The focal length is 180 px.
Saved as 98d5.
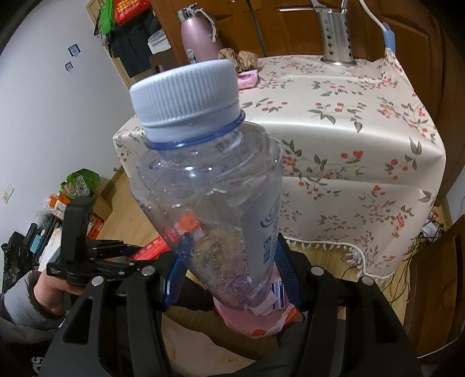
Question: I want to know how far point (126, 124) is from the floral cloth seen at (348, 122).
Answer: Roughly 602 mm.

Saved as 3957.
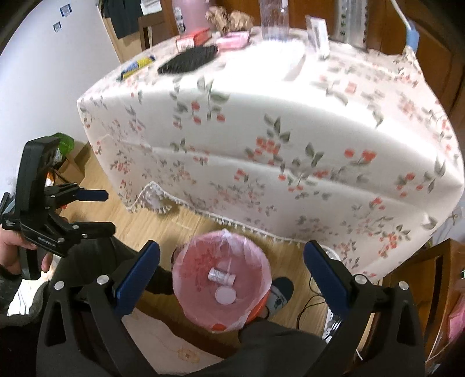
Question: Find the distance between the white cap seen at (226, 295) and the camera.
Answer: Roughly 675 mm.

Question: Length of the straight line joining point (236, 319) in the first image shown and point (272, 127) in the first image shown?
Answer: Roughly 570 mm.

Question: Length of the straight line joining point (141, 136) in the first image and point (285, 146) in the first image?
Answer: Roughly 332 mm.

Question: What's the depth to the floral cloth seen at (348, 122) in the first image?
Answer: Roughly 184 mm.

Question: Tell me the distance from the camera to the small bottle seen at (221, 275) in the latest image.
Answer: Roughly 697 mm.

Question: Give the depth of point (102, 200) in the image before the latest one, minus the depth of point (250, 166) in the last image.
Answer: 1109 mm.

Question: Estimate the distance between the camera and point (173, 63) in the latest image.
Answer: Roughly 197 mm.

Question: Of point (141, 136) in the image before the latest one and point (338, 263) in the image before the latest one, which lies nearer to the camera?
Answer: Point (141, 136) in the image before the latest one.

